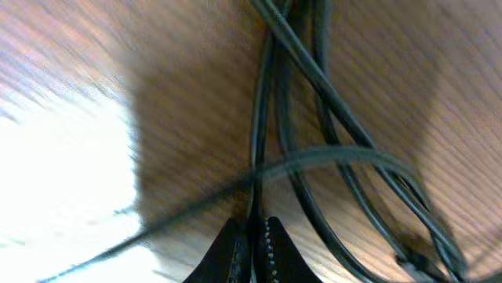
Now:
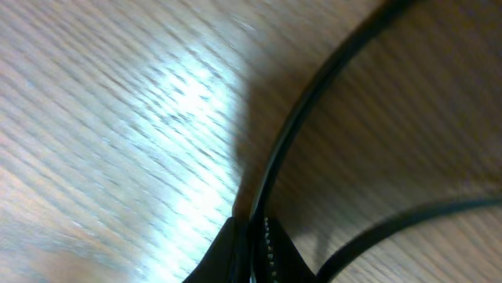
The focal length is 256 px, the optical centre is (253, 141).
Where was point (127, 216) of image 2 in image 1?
out of view
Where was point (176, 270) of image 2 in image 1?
out of view
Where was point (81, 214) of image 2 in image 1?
out of view
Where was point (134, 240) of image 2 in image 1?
out of view
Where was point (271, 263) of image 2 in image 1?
on the gripper
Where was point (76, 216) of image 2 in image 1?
out of view
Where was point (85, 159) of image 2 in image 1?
out of view
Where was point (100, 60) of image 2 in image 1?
out of view
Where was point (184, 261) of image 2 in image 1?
out of view
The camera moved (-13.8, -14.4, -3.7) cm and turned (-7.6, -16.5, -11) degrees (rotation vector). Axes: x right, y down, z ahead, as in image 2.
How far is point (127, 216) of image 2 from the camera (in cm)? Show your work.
In image 1: out of view, so can't triangulate
Estimated depth ≈ 10.3 cm
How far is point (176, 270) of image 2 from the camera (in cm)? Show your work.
In image 1: out of view, so can't triangulate
Estimated depth ≈ 11.2 cm
